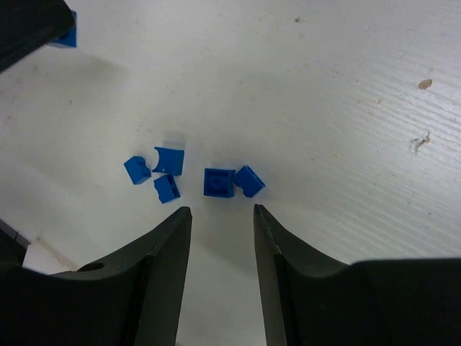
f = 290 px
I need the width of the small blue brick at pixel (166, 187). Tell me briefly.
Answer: Edge to edge, the small blue brick at pixel (166, 187) spans 1.2cm.
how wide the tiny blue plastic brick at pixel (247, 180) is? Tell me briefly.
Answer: The breadth of the tiny blue plastic brick at pixel (247, 180) is about 1.5cm.
